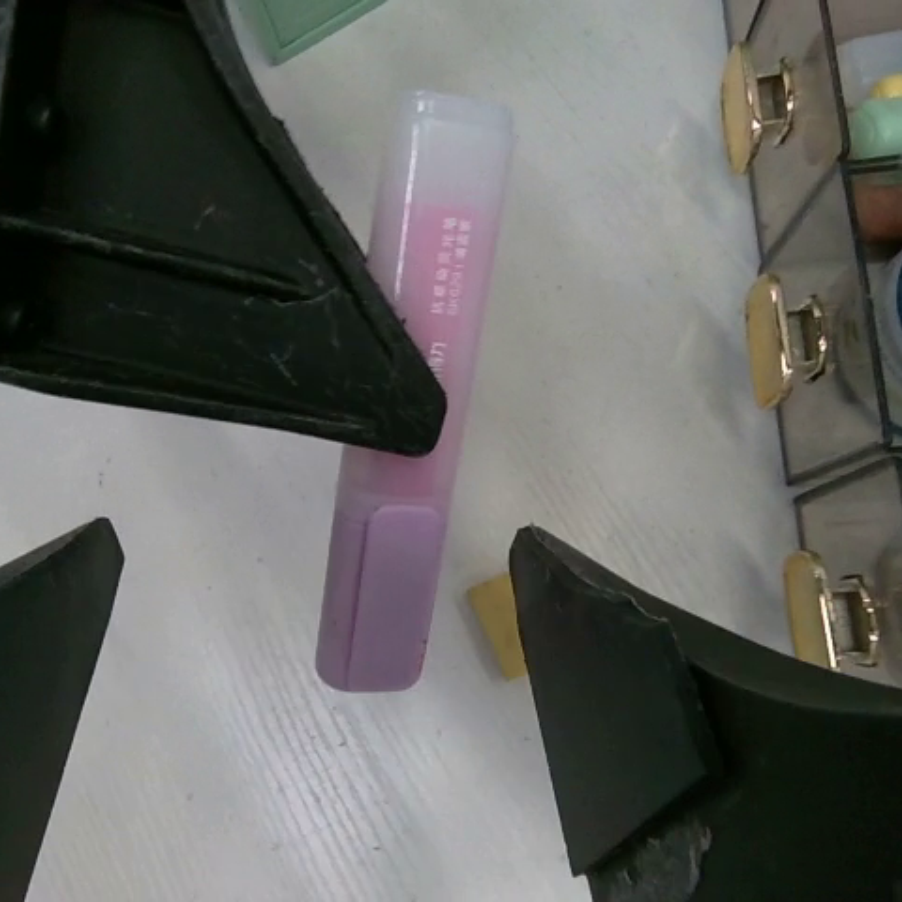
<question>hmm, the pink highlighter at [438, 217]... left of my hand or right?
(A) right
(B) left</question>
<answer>A</answer>
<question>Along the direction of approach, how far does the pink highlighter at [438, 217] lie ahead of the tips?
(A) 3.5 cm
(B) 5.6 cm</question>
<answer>A</answer>
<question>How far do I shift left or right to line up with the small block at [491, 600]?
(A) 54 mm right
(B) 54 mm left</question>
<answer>A</answer>
